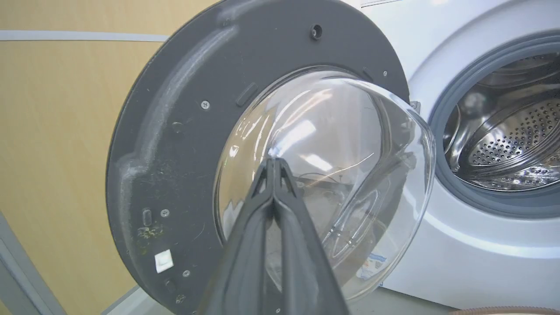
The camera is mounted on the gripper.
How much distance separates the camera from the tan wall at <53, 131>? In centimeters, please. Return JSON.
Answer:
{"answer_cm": 38.3}
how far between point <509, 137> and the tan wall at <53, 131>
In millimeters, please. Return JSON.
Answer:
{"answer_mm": 1175}
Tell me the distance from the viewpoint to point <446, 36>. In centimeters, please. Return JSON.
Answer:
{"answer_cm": 34.6}
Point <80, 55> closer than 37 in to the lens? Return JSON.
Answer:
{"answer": true}
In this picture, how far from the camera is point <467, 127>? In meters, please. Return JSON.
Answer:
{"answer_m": 0.679}
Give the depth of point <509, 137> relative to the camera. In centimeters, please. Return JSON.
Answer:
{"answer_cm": 62.7}
